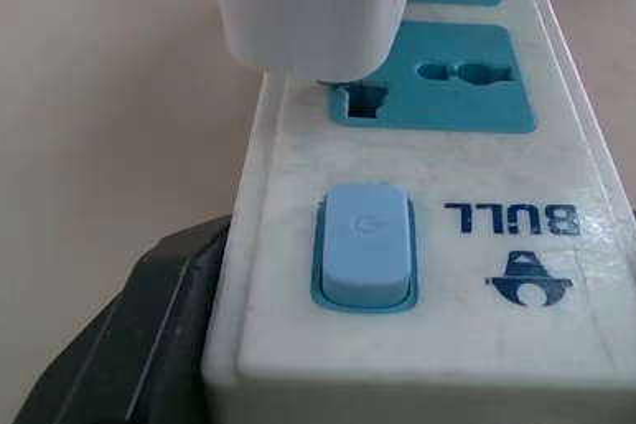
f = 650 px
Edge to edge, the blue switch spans 12 mm.
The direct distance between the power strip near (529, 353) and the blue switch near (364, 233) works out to 25 mm.
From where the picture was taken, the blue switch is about 85 mm away.
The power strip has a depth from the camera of 74 mm.
